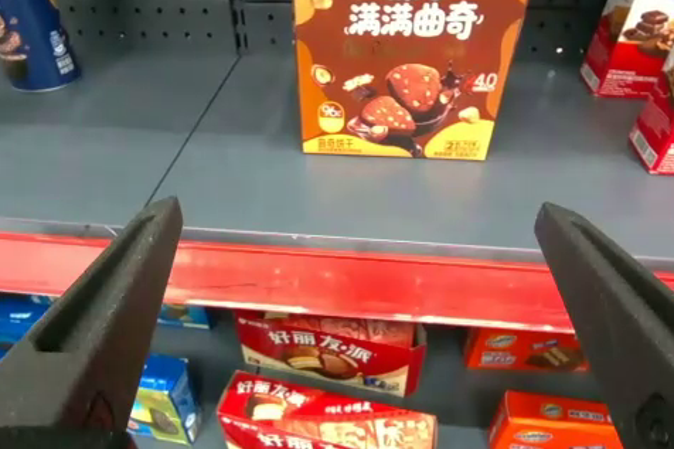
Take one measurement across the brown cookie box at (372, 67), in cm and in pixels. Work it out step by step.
True size ≈ 13.3 cm
Edges: (298, 67), (509, 67)
Size in the image = 509 − 298 = 211 px
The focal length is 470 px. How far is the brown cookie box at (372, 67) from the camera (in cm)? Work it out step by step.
Depth = focal length × true size ÷ size in the image = 470 × 13.3 ÷ 211 = 29.6 cm
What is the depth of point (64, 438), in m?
0.061
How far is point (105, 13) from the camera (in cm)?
48.1
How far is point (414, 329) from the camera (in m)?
0.576
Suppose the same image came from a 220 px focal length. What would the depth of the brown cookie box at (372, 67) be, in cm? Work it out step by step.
Depth = focal length × true size ÷ size in the image = 220 × 13.3 ÷ 211 = 13.9 cm
